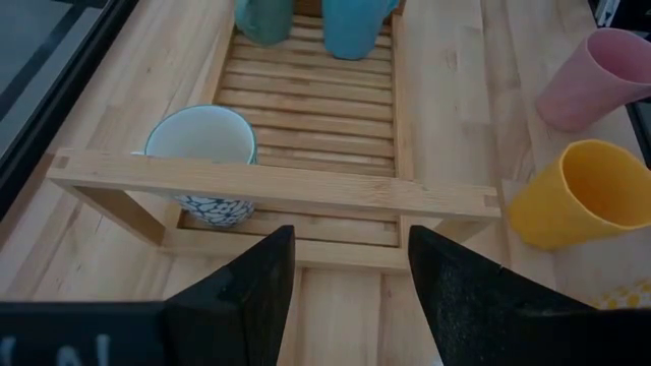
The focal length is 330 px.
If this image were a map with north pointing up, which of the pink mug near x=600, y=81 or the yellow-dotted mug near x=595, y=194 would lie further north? The pink mug
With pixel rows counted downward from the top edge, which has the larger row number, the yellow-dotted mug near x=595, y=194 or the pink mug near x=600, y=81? The yellow-dotted mug
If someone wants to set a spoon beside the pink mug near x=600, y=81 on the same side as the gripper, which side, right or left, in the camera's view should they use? Left
